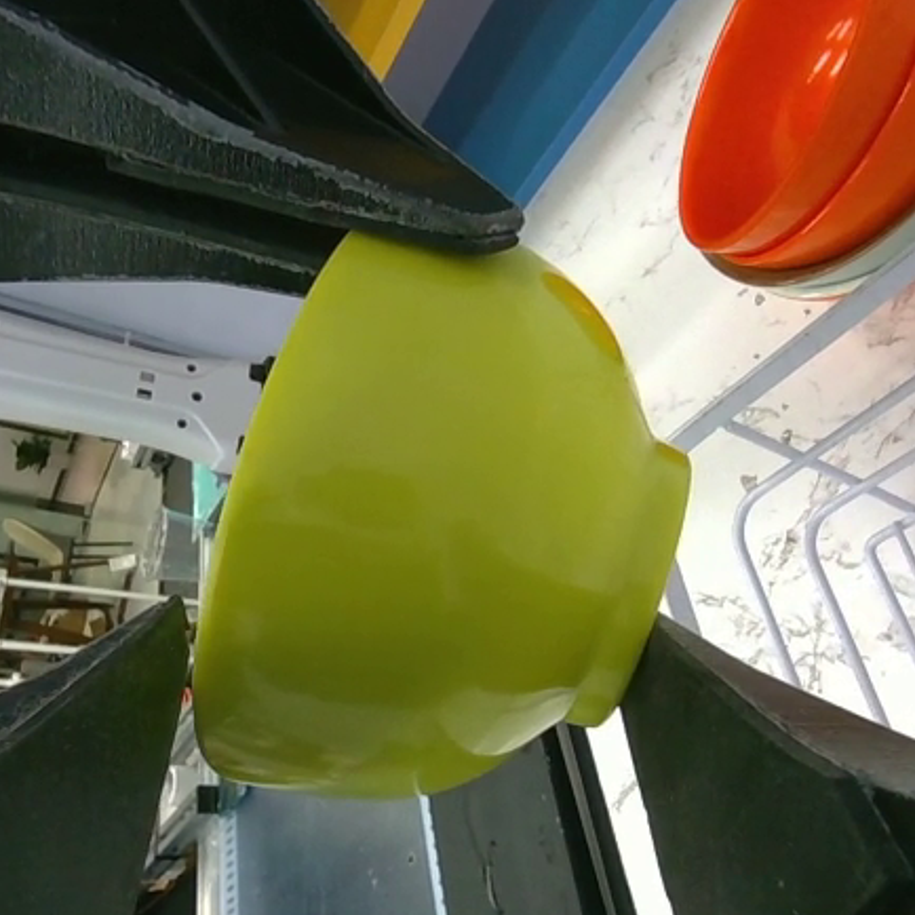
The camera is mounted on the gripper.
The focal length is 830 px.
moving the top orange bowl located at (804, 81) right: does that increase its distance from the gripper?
Yes

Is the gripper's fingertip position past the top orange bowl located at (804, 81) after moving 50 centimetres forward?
Yes

